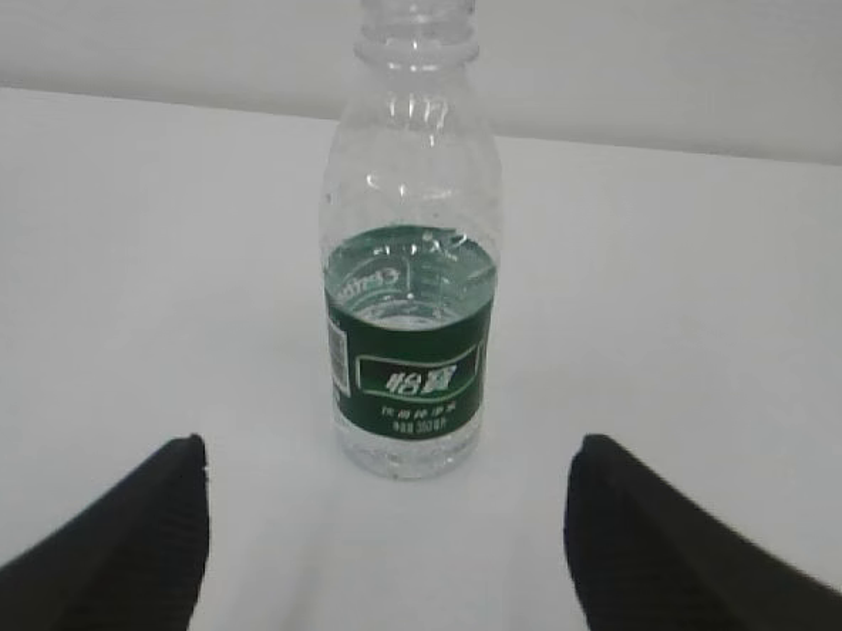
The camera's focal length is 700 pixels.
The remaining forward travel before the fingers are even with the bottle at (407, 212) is eight centimetres.
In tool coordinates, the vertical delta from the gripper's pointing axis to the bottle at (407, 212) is two centimetres up.
